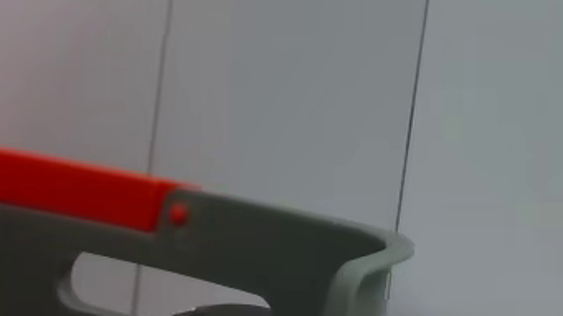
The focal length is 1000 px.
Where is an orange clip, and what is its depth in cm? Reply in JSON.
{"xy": [40, 181], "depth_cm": 45.6}
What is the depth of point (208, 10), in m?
0.659
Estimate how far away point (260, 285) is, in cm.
41.3
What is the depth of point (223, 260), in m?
0.422
